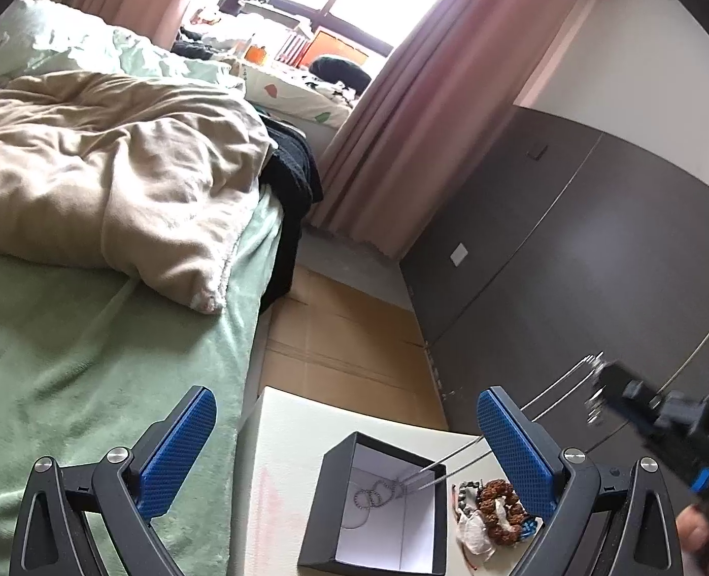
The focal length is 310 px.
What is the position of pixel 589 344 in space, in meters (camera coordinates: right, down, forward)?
(0.648, 0.148, 0.669)

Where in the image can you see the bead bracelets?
[494,504]

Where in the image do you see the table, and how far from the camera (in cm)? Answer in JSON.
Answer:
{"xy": [287, 431], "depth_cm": 26.4}

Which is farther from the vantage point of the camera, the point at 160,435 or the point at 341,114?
the point at 341,114

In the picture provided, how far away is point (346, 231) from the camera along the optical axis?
164.7 cm

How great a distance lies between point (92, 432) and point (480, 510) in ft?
1.301

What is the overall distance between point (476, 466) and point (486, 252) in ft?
3.330

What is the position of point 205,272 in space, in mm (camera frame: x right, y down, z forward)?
(-154, -17, 297)

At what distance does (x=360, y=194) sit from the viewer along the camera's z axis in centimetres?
151.6

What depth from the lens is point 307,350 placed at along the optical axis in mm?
978

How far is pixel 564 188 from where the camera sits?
0.914 meters

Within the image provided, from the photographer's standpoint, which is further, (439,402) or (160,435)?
(439,402)

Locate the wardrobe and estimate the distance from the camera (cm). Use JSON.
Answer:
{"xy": [596, 259], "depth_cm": 73.1}

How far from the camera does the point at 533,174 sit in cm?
107.7

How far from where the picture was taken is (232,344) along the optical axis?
31.4 cm

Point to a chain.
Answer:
(366, 498)

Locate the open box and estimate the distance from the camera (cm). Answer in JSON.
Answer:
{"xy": [377, 542], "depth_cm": 21.2}

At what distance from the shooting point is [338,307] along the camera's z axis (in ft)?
4.058

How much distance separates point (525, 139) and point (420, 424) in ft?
4.238

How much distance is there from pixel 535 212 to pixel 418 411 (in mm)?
856

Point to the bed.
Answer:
(64, 350)

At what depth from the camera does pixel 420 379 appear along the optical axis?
45.55 inches
